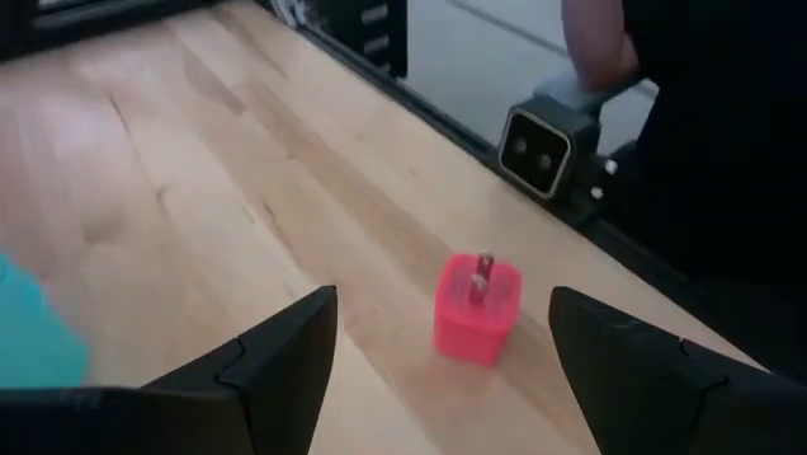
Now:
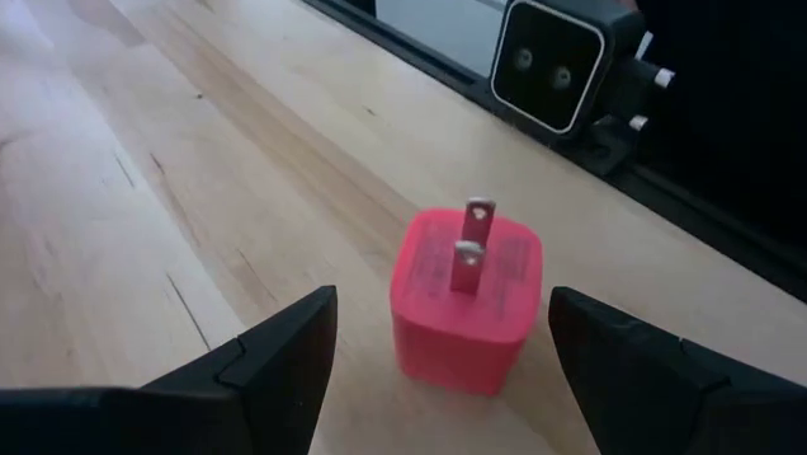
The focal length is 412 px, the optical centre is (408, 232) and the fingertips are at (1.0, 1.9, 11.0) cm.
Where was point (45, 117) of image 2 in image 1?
[185, 170]
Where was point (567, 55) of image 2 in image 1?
[548, 148]
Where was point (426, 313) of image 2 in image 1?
[455, 314]
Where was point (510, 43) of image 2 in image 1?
[511, 136]
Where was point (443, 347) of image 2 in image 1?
[464, 334]
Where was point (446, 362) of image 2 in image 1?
[464, 344]
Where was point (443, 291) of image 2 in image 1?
[464, 302]
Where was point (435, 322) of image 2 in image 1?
[460, 319]
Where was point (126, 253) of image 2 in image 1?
[257, 272]
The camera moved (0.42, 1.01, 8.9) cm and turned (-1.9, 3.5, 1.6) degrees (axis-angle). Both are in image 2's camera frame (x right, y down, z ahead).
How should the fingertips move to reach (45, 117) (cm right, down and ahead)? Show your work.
Same point in image 1: (185, 170)
Lens distortion: small
With the camera's turn undone = (185, 170) rotated by (1.9, -3.5, -1.6) degrees = (148, 160)
Shift in x = 148 − 45 = 103 px
Pixels from centre = 148 − 408 = -260 px
Depth = (focal length × move right − pixels from centre × move ahead) ÷ shift = (412 × 0.42 − (-260) × 8.9) ÷ 103 = (173.04 − (-2314)) ÷ 103 = 2487.04 ÷ 103 = 24.1 cm
Right of the camera ≈ -21.6 cm
Down from the camera ≈ -6.8 cm
Offset = (right, down, depth) − fingertips = (-21.6, -6.8, 24.1) − (1.0, 1.9, 11.0) = (-22.6, -8.7, 13.1) cm
Would closing now pinch that exact spot? no
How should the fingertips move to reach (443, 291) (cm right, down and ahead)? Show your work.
Same point in image 1: (464, 302)
Lens distortion: small
With the camera's turn undone = (464, 302) rotated by (1.9, -3.5, -1.6) degrees = (440, 286)
Shift in y = 286 − 291 = -5 px, too small to triangulate
Depth by eye ≈ 10.3 cm
Right of the camera = (x − centre x) × depth ÷ focal length = (443 − 408) × 10.3 ÷ 412 = 0.9 cm
Down from the camera = (y − centre y) × depth ÷ focal length = (291 − 232) × 10.3 ÷ 412 = 1.5 cm
Offset = (right, down, depth) − fingertips = (0.9, 1.5, 10.3) − (1.0, 1.9, 11.0) = (-0.1, -0.4, -0.7) cm
Would closing now pinch that exact spot? yes
